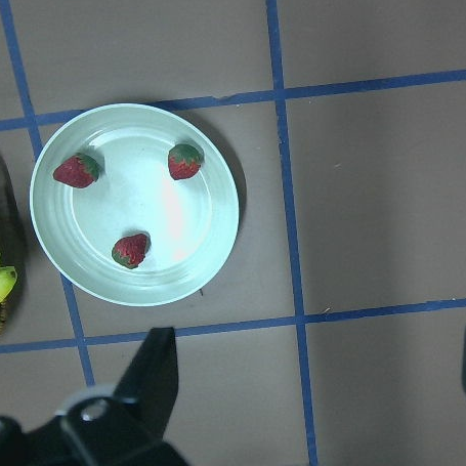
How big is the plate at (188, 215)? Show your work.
Actual size: about 19.6 cm
Opposite edges: (30, 204), (238, 204)
Apparent size = 238 - 30 = 208 px
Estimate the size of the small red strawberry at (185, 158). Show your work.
Actual size: about 3.1 cm
Opposite edges: (185, 144), (185, 178)
Apparent size = 178 - 144 = 34 px
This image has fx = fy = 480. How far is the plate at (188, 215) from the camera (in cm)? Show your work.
Depth = focal length * actual size / apparent size = 480 * 19.6 / 208 = 45.2 cm
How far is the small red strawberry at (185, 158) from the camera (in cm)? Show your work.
Depth = focal length * actual size / apparent size = 480 * 3.1 / 34 = 43.8 cm
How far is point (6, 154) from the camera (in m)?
0.47
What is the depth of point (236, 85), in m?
0.45
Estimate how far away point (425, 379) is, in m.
0.54
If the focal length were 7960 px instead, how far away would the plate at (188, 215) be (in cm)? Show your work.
Depth = focal length * actual size / apparent size = 7960 * 19.6 / 208 = 750.1 cm
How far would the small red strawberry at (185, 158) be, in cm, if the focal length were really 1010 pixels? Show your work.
Depth = focal length * actual size / apparent size = 1010 * 3.1 / 34 = 92.1 cm
